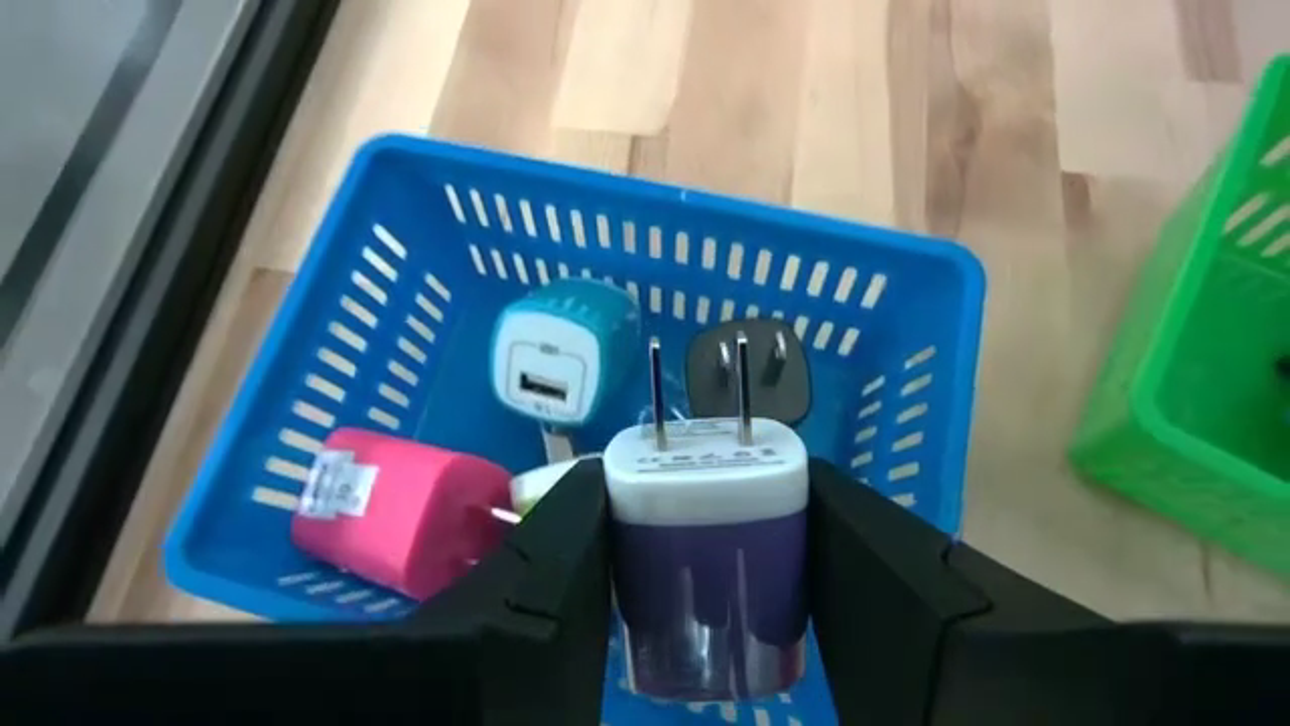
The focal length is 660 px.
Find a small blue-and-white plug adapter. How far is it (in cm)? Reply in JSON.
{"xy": [567, 333], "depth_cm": 15.4}
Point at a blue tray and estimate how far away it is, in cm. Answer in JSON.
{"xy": [458, 222], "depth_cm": 18.3}
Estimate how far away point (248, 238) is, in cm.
22.2
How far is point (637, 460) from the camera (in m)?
0.086
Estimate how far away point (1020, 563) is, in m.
0.174
